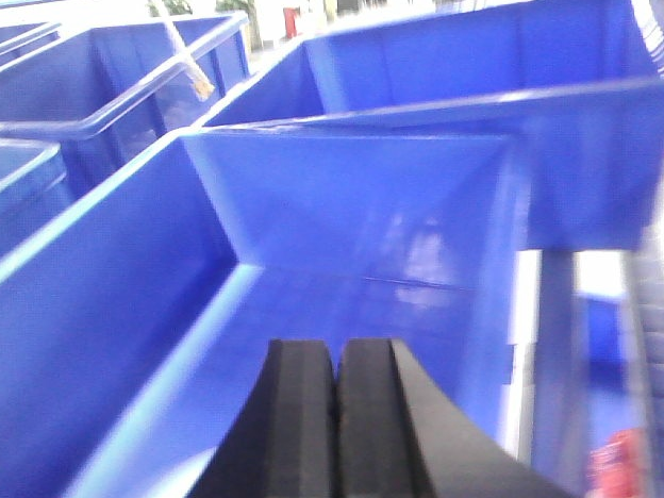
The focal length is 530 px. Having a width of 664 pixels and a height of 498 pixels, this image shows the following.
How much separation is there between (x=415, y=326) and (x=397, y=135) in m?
0.188

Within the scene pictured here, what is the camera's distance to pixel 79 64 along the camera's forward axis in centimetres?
106.2

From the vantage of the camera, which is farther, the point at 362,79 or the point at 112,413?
the point at 362,79

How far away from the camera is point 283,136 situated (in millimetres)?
504

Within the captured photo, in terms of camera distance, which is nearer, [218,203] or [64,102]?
[218,203]

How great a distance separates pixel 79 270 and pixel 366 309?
10.78 inches

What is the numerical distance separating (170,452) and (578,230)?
41.7cm

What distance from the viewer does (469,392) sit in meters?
0.259

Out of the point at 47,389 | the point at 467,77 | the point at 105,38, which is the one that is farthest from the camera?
the point at 105,38

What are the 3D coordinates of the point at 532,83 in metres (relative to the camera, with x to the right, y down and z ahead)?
(0.287, -0.237, 0.753)

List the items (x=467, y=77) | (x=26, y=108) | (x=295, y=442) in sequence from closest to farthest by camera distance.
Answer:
(x=295, y=442)
(x=467, y=77)
(x=26, y=108)

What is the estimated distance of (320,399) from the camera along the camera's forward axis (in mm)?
96

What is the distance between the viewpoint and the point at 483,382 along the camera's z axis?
253mm

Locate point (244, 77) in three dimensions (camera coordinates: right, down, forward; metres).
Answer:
(-0.166, -0.325, 0.987)

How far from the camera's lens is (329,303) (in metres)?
0.556

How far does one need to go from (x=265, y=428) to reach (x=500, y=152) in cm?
40.3

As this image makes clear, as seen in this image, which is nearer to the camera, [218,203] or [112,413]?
[112,413]

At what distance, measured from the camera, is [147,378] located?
1.658 ft

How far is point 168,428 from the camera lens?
0.457m

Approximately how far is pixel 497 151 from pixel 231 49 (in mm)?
634

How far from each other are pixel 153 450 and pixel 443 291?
0.992 ft

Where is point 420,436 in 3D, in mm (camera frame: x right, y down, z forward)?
(14, 29, 83)

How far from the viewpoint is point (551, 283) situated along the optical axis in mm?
517
